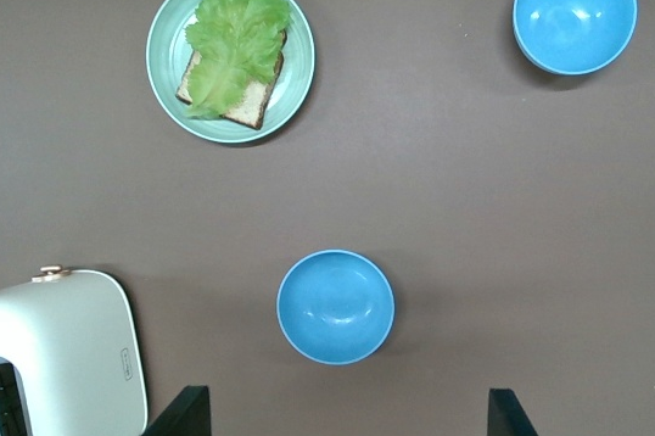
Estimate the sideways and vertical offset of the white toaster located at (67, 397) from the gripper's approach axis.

0.299 metres to the left, 0.137 metres down

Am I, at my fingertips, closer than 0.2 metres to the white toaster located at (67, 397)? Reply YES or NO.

NO

